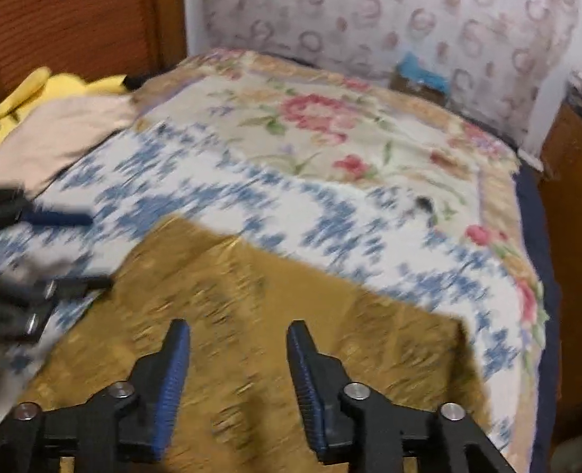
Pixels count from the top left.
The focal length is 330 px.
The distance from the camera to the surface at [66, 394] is 15.3 centimetres.
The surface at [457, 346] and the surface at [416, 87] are 166.8 centimetres apart.
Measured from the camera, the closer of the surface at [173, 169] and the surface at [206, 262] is the surface at [206, 262].
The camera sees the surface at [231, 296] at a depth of 20.1 centimetres.
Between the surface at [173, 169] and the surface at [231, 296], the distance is 18.8 centimetres.
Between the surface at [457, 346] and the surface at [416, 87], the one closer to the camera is the surface at [457, 346].
